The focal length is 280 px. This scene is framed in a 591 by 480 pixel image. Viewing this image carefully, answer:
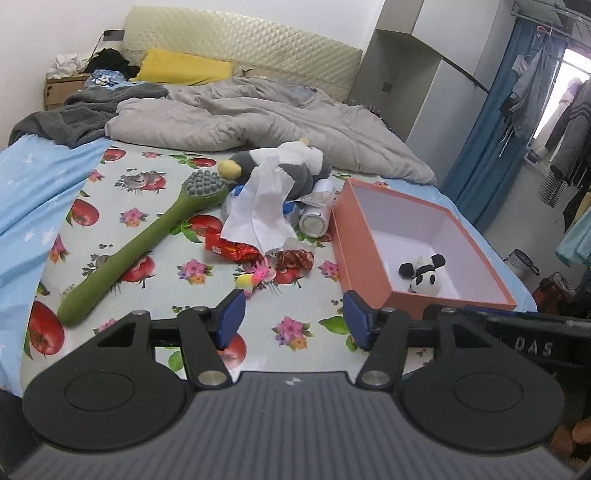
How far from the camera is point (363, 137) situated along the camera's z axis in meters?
1.130

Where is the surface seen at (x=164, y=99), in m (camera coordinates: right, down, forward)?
(-0.525, -0.533, 0.934)

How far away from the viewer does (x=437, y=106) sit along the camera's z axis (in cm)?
187.3

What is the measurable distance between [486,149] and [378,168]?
188.9 centimetres

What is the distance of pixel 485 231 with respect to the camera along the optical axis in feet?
7.284

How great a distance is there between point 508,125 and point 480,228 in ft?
3.510

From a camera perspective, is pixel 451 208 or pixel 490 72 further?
pixel 490 72

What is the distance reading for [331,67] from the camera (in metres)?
1.900

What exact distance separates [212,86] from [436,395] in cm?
129.7

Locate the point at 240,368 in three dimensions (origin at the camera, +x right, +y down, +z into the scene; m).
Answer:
(-0.069, 0.173, 0.313)

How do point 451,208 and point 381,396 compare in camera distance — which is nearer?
point 381,396

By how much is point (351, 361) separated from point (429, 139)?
7.399 feet

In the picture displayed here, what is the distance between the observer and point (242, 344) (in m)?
0.343

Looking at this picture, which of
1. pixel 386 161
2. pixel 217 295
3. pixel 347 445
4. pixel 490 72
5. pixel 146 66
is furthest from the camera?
pixel 490 72

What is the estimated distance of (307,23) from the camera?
5.543ft

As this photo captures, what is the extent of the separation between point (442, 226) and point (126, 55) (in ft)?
7.074

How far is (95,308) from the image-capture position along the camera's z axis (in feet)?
0.981

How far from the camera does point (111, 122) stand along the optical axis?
66.7 cm

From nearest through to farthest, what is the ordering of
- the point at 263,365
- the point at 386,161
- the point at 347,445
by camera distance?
the point at 347,445 → the point at 263,365 → the point at 386,161

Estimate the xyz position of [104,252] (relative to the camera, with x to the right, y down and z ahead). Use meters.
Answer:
(-0.317, 0.035, 0.381)

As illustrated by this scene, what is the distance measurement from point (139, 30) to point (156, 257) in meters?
1.931

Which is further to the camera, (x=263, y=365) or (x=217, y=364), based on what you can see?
(x=263, y=365)

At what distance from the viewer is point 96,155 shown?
0.573 m
